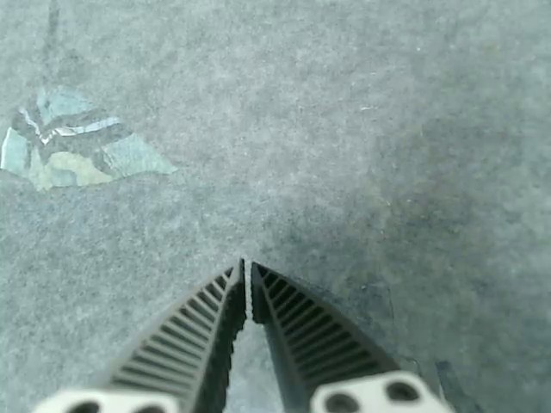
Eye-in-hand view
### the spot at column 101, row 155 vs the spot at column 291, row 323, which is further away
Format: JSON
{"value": "spot at column 101, row 155"}

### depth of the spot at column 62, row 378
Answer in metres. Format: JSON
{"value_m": 0.165}

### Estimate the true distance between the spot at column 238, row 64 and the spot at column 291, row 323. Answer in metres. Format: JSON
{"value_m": 0.129}

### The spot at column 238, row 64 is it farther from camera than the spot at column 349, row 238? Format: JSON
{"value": true}

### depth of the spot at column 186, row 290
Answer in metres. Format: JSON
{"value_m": 0.161}

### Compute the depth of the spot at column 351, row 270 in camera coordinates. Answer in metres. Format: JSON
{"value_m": 0.149}

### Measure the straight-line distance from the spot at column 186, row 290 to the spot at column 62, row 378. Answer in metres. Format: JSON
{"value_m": 0.065}

